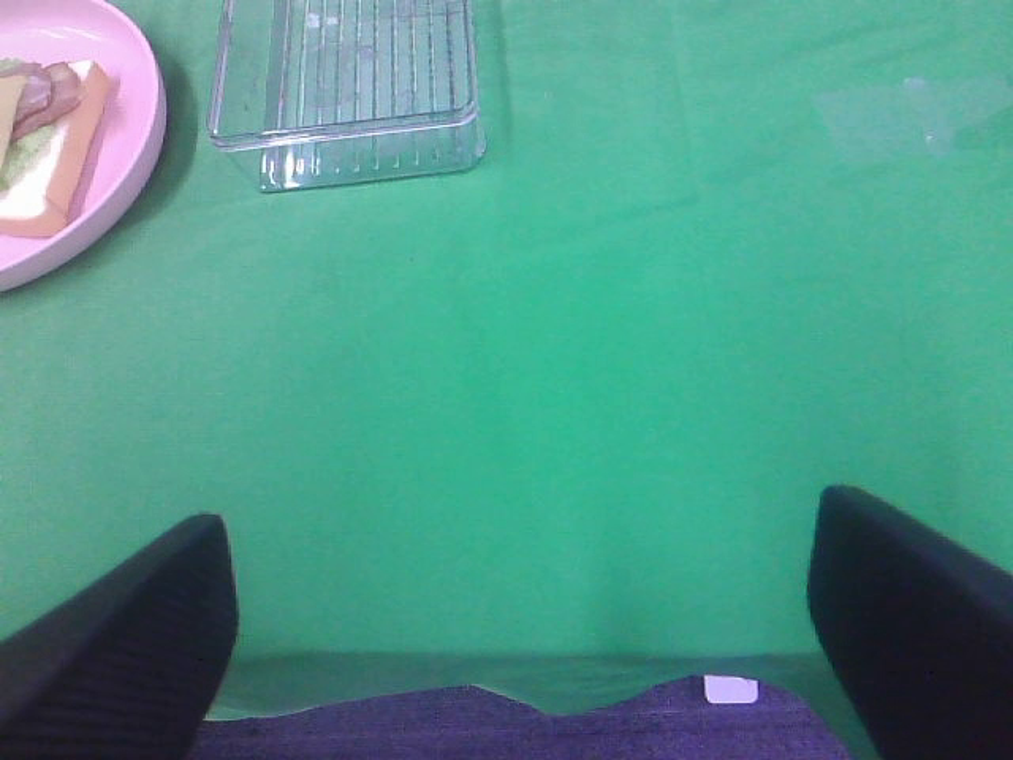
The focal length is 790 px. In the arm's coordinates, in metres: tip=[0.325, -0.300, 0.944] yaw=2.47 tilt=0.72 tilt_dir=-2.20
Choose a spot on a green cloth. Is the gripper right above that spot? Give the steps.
Green cloth: pixel (515, 418)
Where the gripper would land: (511, 613)
Gap right in the image ≈ 0.002 m
Gap up in the image ≈ 0.083 m
Image right, in the arm's axes = (cos(yaw), sin(yaw)) = (cos(2.47), sin(2.47)) = (-0.783, 0.622)
Image up, in the arm's axes = (-sin(yaw), cos(yaw)) = (-0.622, -0.783)
Move = gap right × image right + gap up × image up = 0.002 × (-0.783, 0.622) + 0.083 × (-0.622, -0.783) = (-0.053, -0.064) m
Target = tip + move = (0.325, -0.300) + (-0.053, -0.064) = (0.272, -0.364) m
Distance to move = √((-0.053)² + (-0.064)²) = 0.083 m
Lined up (within 0.02 m)? 0.083 ≥ 0.02, so no
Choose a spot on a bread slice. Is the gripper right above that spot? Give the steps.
Bread slice: pixel (37, 201)
Where the gripper would land: (511, 613)
Gap right in the image ≈ -0.241 m
Gap up in the image ≈ 0.200 m
Image right, in the arm's axes = (cos(yaw), sin(yaw)) = (cos(2.47), sin(2.47)) = (-0.783, 0.622)
Image up, in the arm's axes = (-sin(yaw), cos(yaw)) = (-0.622, -0.783)
Move = gap right × image right + gap up × image up = -0.241 × (-0.783, 0.622) + 0.200 × (-0.622, -0.783) = (0.064, -0.307) m
Target = tip + move = (0.325, -0.300) + (0.064, -0.307) = (0.389, -0.607) m
Distance to move = √(0.064² + (-0.307)²) = 0.314 m
Lined up (within 0.02 m)? 0.314 ≥ 0.02, so no
